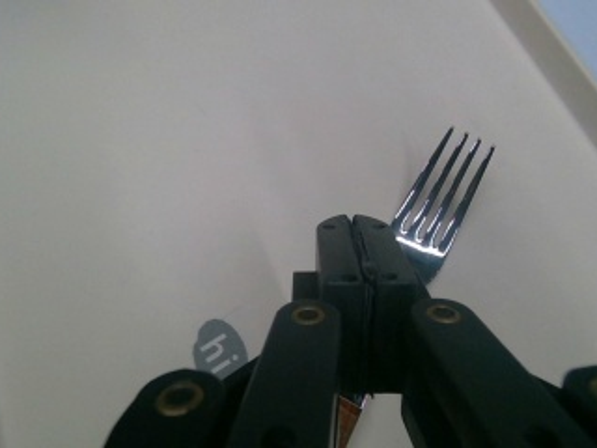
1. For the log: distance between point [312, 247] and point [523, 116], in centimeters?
The distance is about 11 centimeters.
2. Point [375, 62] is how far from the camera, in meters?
Around 0.19 meters.
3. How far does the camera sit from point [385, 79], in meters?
It's about 0.18 meters away.
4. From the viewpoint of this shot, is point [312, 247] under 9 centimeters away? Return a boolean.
false
